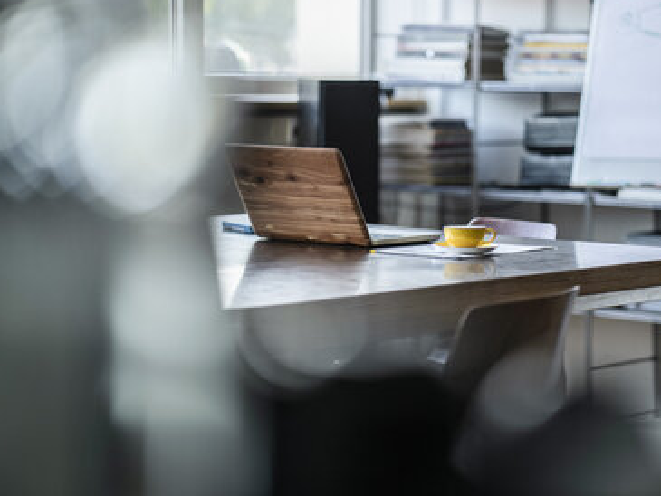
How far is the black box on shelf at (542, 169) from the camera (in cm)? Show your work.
Opposite edges: (519, 169), (571, 169)
Physical span ≈ 18.5 cm
Span in the image = 571 - 519 = 52 px
Focal length ≈ 1280 px
Depth = focal length × physical span / span in the image = 1280 × 18.5 / 52 = 455.4 cm
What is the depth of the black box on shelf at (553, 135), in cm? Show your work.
Opposite edges: (523, 133), (576, 133)
Physical span ≈ 18.5 cm
Span in the image = 576 - 523 = 53 px
Depth = focal length × physical span / span in the image = 1280 × 18.5 / 53 = 446.8 cm
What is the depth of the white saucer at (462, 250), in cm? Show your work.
Opposite edges: (434, 245), (498, 247)
Physical span ≈ 11.9 cm
Span in the image = √((498 - 434)² + (247 - 245)²) = 64 px
Depth = focal length × physical span / span in the image = 1280 × 11.9 / 64 = 238.0 cm
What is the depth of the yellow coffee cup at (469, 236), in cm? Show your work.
Opposite edges: (442, 236), (495, 236)
Physical span ≈ 10.0 cm
Span in the image = 495 - 442 = 53 px
Depth = focal length × physical span / span in the image = 1280 × 10.0 / 53 = 241.5 cm
